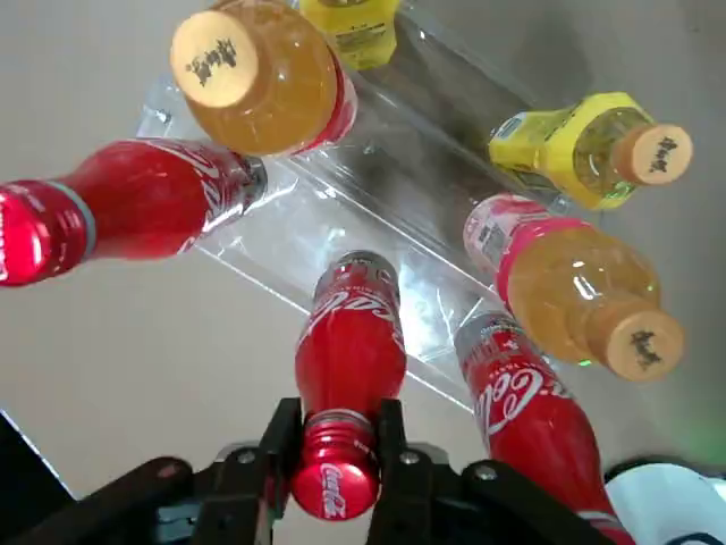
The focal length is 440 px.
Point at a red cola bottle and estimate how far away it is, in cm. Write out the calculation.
Location: (352, 354)
Endpoints: (297, 383), (399, 387)
Apparent size = √((399 - 297)² + (387 - 383)²) = 102 px
Real size ≈ 4.2 cm
Depth = focal length × real size / apparent size = 440 × 4.2 / 102 = 18.1 cm
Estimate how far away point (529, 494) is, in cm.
9.3
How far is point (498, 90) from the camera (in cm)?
40.7
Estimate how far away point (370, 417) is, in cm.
15.3
